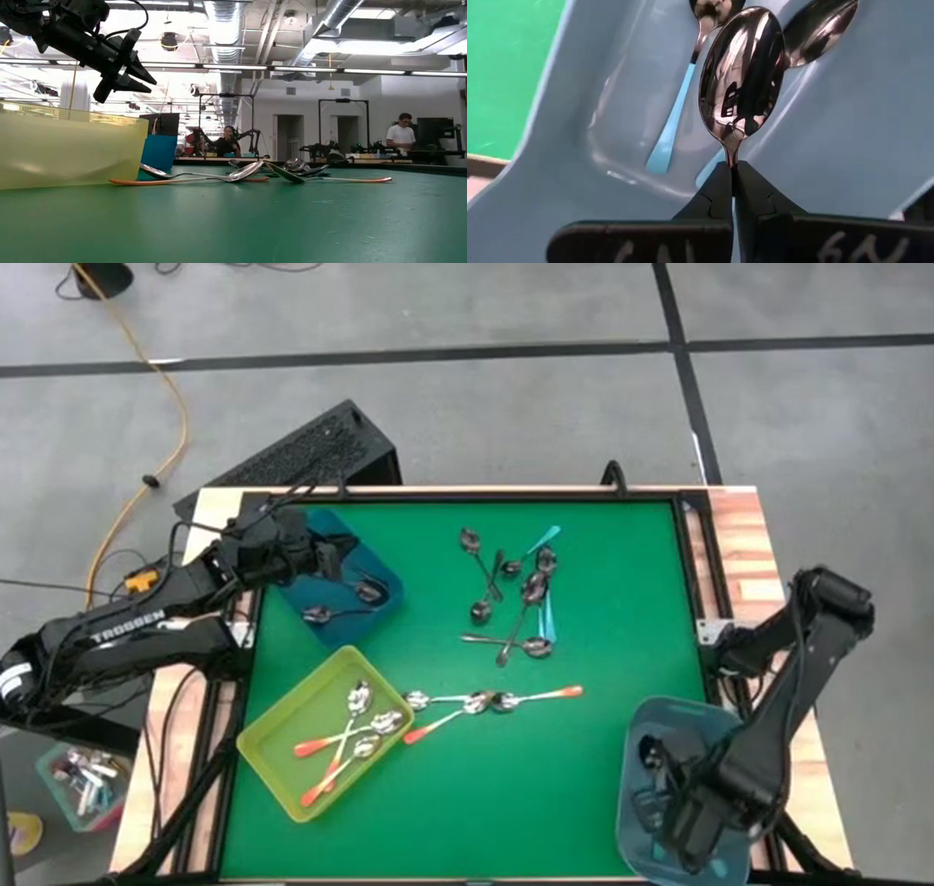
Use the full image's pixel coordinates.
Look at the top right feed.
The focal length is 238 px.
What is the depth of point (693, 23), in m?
0.181
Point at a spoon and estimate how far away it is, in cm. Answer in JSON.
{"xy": [744, 69], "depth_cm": 9.4}
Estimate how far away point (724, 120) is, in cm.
9.9
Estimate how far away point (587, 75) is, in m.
0.173
